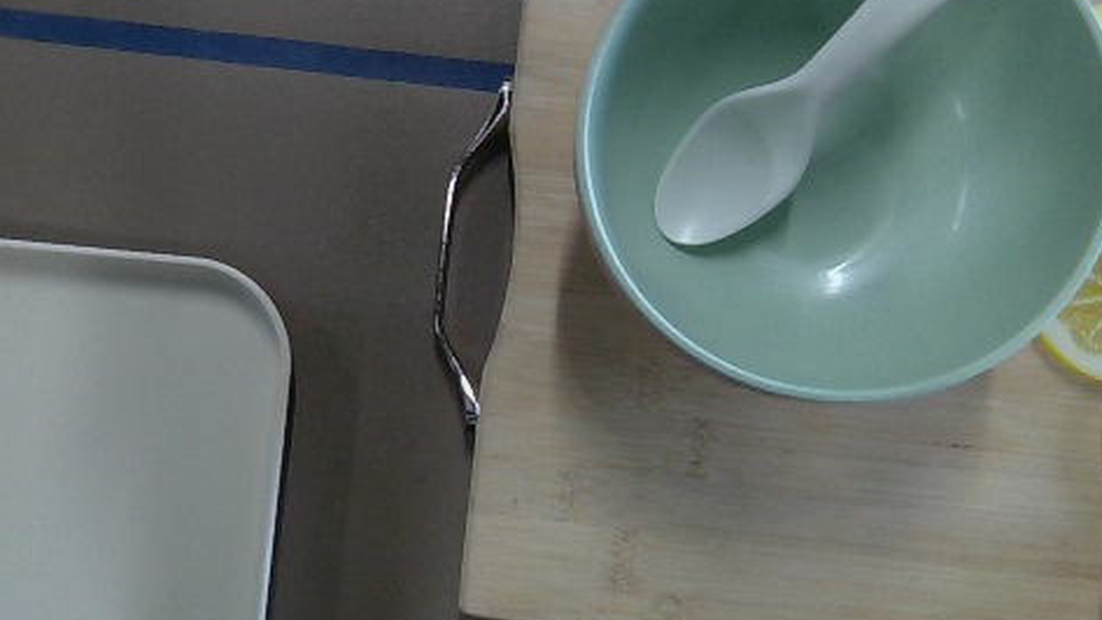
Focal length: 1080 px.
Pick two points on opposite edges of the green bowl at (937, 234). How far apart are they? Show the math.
Actual span ≈ 13.7 cm
Edges: (621, 9), (1085, 276)
Span in the image = √((1085 - 621)² + (276 - 9)²) = 535 px
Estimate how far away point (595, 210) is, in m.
0.28
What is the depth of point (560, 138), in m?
0.35
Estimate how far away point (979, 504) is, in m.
0.34
